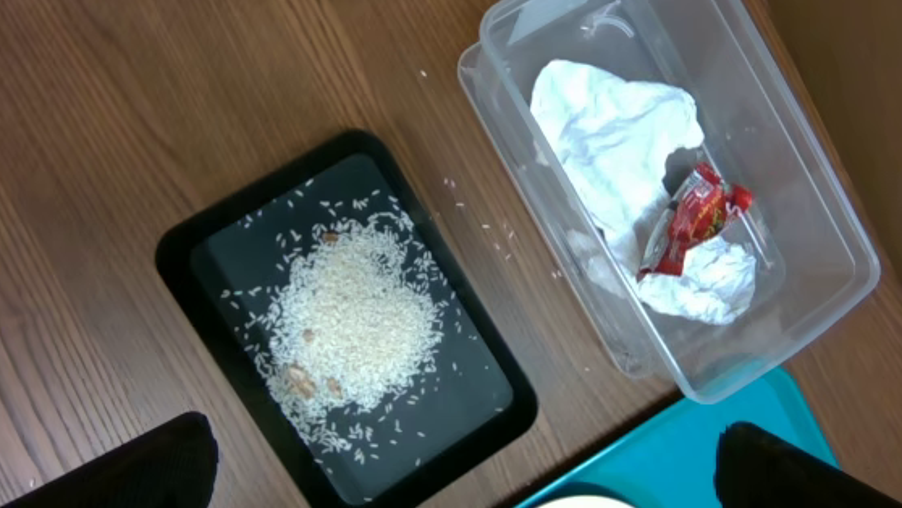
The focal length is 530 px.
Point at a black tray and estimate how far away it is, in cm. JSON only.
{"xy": [472, 411], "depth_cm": 44.1}
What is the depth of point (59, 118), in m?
0.40
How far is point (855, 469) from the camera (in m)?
0.50
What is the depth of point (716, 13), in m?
0.39
